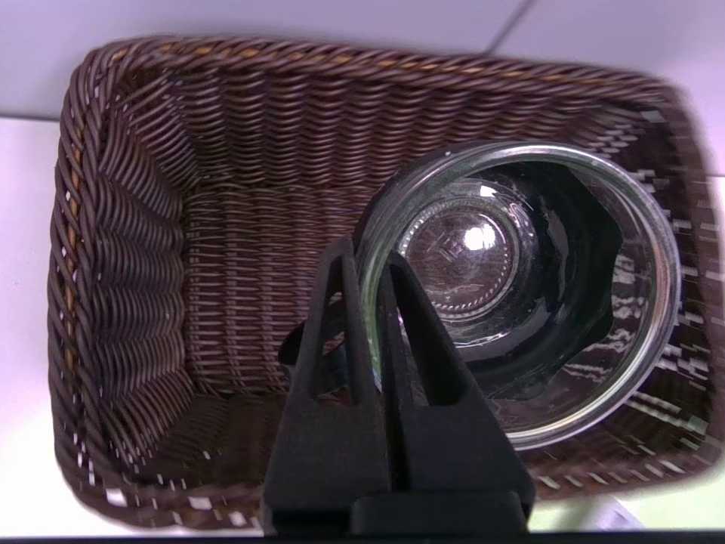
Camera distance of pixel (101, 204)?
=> In this image, the depth of pixel (101, 204) is roughly 19.4 cm.
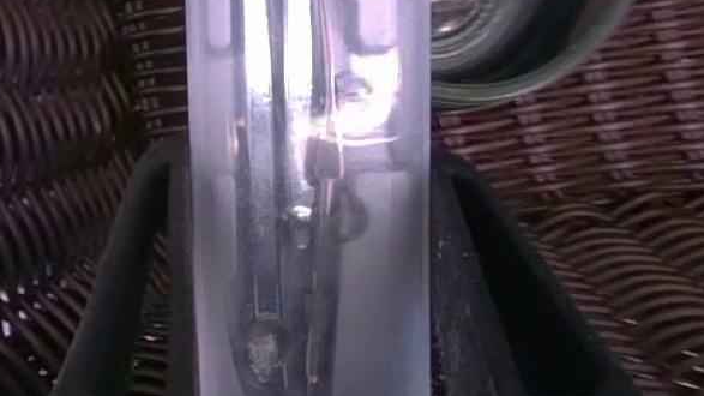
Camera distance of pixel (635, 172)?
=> In this image, the depth of pixel (635, 172) is roughly 23.1 cm.
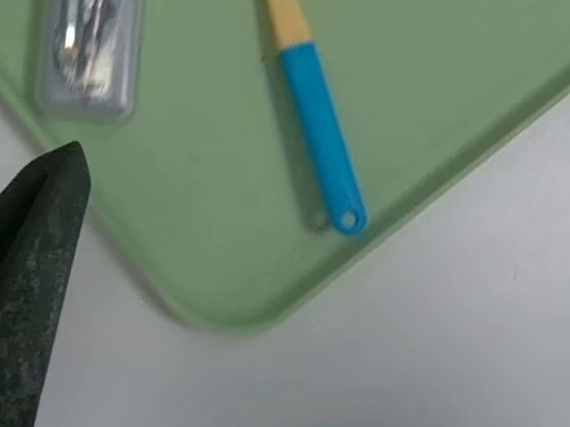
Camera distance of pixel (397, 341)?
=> In this image, the depth of pixel (397, 341) is roughly 30.3 cm.
